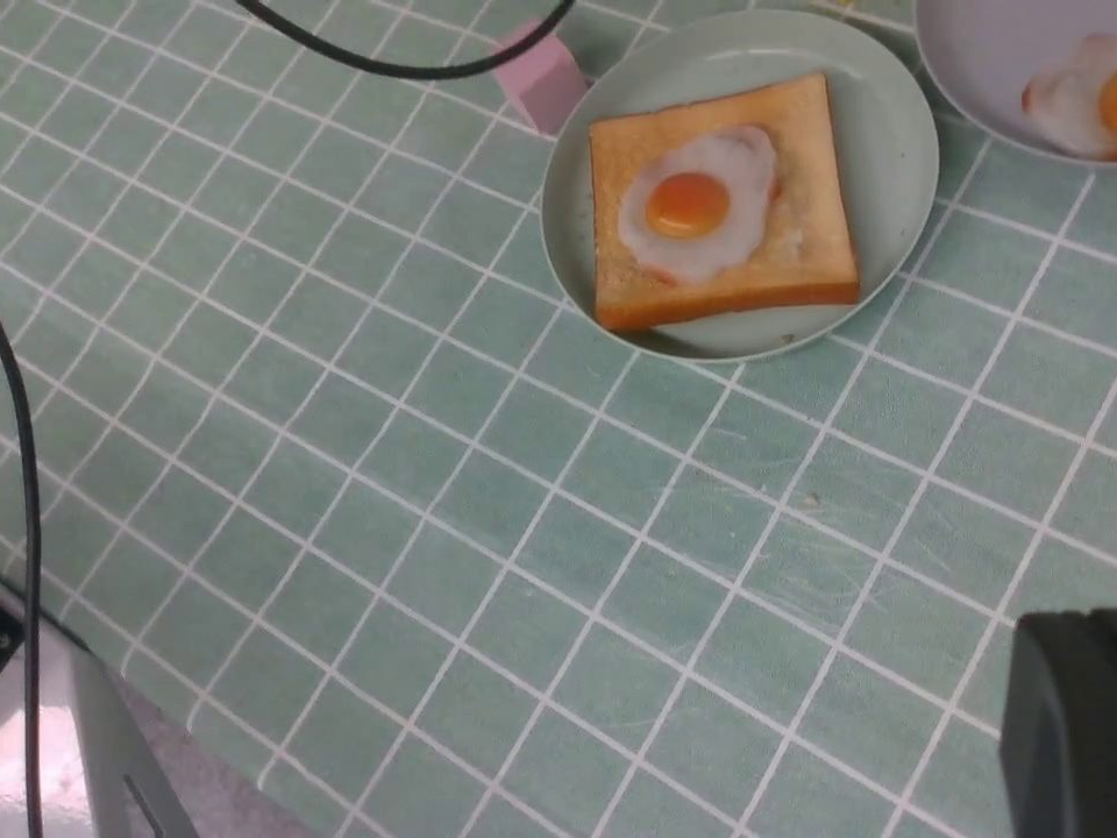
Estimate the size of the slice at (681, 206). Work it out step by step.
Real size ≈ 11.4 cm
Edge pixels: (594, 218), (839, 187)
Size in the image = sqrt((839 - 594)^2 + (218 - 187)^2) = 247 px
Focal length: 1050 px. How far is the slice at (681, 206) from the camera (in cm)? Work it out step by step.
Distance = focal length * real size / size in the image = 1050 * 11.4 / 247 = 48.5 cm
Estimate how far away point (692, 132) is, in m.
0.503
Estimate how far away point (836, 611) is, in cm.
42.7
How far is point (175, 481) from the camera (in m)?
0.540
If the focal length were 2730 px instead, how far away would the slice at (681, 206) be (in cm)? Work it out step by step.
Distance = focal length * real size / size in the image = 2730 * 11.4 / 247 = 126.0 cm
